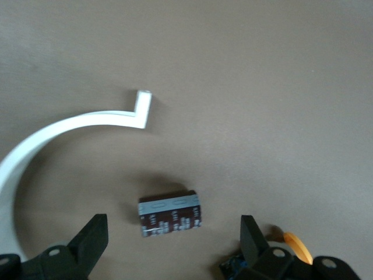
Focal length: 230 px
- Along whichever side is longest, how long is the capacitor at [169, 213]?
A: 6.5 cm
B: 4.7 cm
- B
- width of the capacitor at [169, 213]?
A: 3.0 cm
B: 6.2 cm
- A
